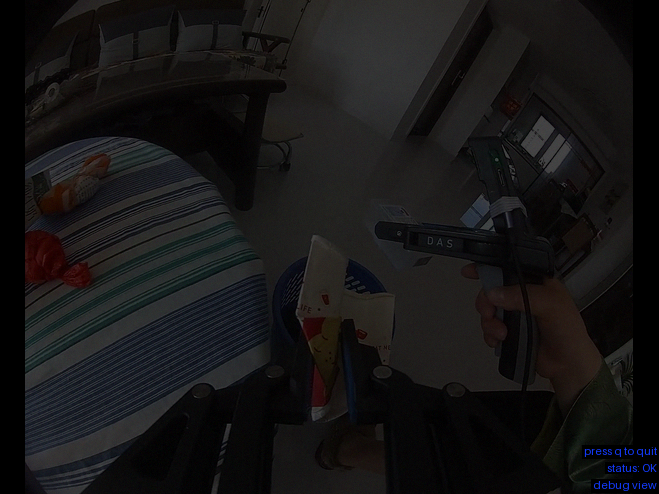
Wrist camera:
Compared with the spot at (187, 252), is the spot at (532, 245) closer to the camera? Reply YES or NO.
YES.
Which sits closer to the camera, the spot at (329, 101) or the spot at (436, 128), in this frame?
The spot at (329, 101).
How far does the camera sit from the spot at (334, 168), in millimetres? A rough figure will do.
1263 mm.
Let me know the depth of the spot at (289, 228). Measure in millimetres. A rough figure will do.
866 mm.
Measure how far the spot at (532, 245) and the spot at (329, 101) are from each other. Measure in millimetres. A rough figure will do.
2603 mm.
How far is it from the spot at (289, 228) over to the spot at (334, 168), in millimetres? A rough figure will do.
564 mm.
